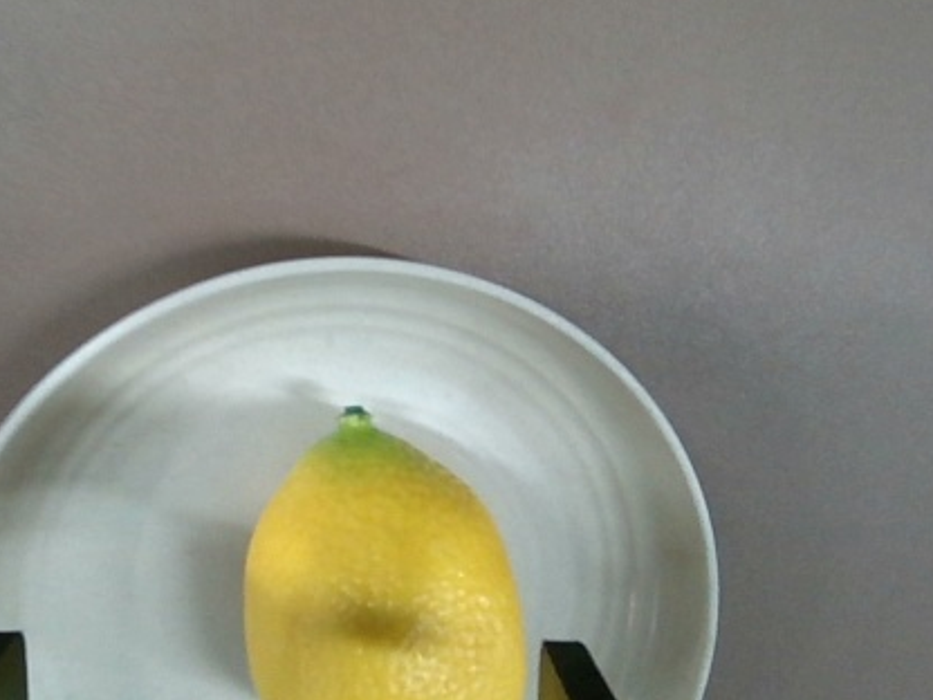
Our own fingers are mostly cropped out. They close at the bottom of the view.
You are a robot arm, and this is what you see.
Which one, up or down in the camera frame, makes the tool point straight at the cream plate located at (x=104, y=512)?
up
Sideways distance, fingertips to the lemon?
right 1.9 cm
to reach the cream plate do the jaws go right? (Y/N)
N
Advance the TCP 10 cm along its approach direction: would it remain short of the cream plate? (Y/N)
N
